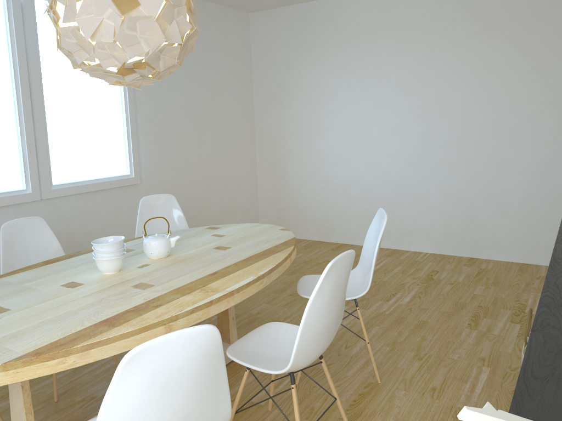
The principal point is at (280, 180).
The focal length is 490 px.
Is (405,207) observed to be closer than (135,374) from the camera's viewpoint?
No

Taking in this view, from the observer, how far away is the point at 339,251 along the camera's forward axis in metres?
5.19

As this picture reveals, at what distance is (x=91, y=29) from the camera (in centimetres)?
189

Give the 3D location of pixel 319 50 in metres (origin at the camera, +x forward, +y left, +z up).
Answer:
(5.37, -0.42, 1.43)

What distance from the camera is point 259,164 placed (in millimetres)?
5991

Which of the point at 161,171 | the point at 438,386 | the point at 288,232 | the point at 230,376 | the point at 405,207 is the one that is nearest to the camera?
the point at 438,386

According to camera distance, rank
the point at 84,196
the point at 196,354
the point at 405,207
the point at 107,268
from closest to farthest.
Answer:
the point at 196,354, the point at 107,268, the point at 84,196, the point at 405,207

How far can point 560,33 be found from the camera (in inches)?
163

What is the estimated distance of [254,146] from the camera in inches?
235

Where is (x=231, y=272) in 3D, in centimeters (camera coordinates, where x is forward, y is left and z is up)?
(223, 23, -42)

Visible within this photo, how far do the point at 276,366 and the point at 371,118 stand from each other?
12.0 ft

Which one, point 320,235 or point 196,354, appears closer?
point 196,354

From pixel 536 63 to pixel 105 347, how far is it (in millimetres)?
4191

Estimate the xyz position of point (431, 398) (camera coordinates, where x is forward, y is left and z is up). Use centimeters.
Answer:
(242, -75, -109)

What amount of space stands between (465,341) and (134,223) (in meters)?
2.92

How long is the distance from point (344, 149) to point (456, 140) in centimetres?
119

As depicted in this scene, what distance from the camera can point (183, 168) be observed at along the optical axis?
4.93m

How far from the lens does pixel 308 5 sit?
5.38 m

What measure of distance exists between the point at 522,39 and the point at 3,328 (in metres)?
4.42

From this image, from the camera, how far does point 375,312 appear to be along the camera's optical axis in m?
3.52

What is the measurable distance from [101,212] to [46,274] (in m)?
1.85

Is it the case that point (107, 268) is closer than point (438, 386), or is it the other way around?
point (107, 268)

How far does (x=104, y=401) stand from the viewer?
1150 millimetres
